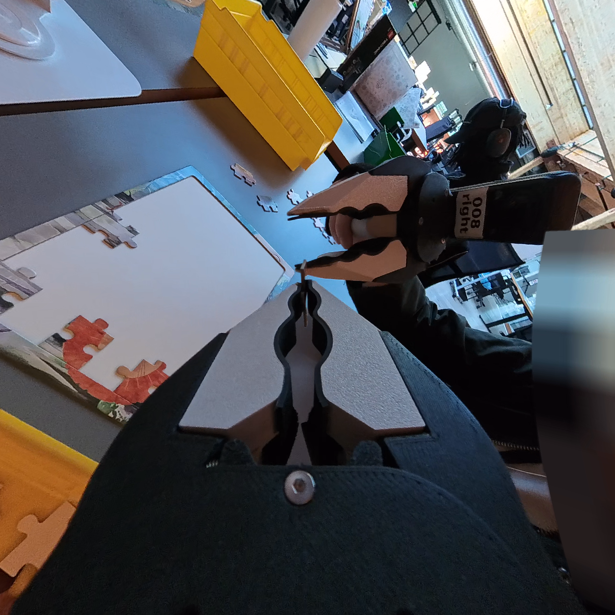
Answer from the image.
> How far is the spot at x=52, y=189 from me, looking through this camera (cm)? Reply in plain English.
That's 24 cm.
> Camera-to-spot at x=53, y=227 range (cm)? Reply in plain English.
23 cm or so.
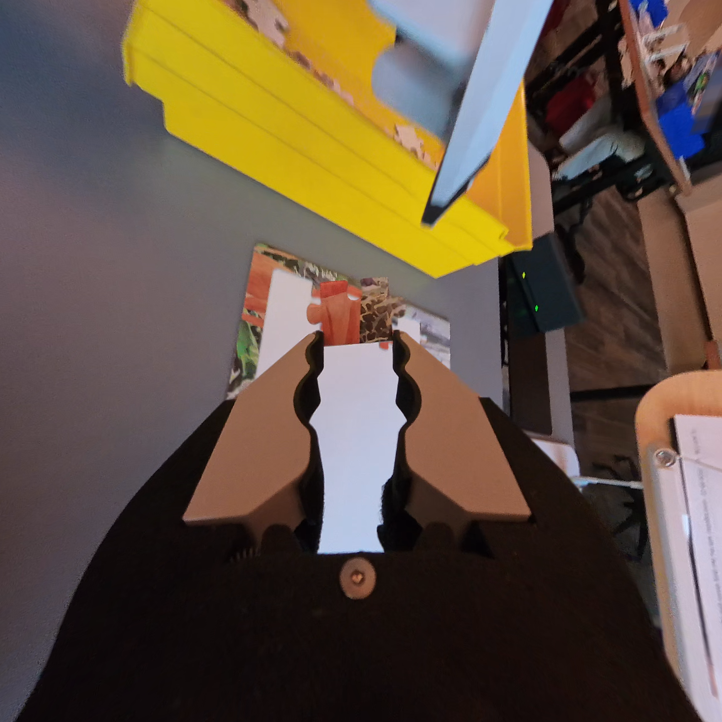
> How far is the spot at x=239, y=514 from me, looking through this camera (cm)? Reply in plain English.
That's 6 cm.
> Camera-to-spot at x=266, y=465 range (cm)? Reply in plain English.
7 cm or so.
